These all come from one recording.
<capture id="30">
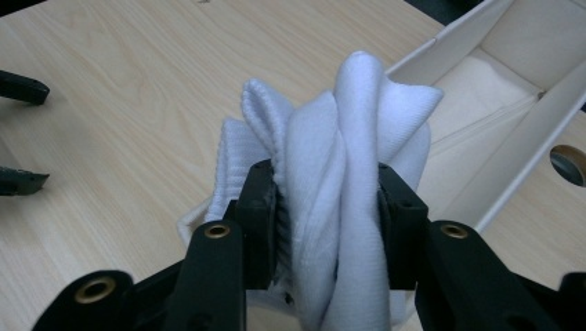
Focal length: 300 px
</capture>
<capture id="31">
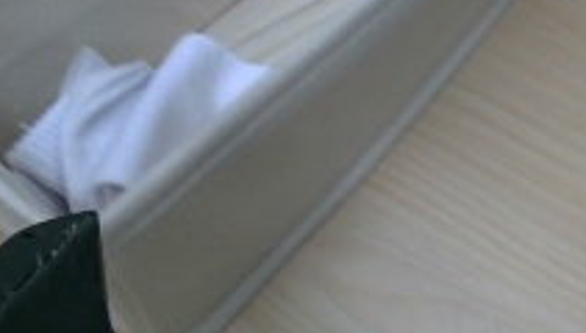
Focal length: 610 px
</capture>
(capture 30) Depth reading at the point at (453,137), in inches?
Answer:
About 11.8 inches.
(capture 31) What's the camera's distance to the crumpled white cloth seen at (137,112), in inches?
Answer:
Its depth is about 7.9 inches.
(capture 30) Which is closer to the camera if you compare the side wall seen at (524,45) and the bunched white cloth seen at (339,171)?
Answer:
The nearer one is the bunched white cloth.
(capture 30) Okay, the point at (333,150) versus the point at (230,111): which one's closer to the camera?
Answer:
The nearer one is the point at (333,150).
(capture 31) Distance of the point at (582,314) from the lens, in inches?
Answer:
Roughly 9.3 inches from the viewpoint.
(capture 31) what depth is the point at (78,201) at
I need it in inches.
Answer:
About 7.3 inches.
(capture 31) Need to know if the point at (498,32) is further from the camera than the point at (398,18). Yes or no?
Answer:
yes
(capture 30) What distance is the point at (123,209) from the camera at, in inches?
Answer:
The point at (123,209) sits about 9.7 inches away.
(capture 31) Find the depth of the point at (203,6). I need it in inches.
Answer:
Around 11.4 inches.
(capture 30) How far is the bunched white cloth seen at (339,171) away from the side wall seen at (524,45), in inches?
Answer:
Roughly 14.4 inches in a straight line.
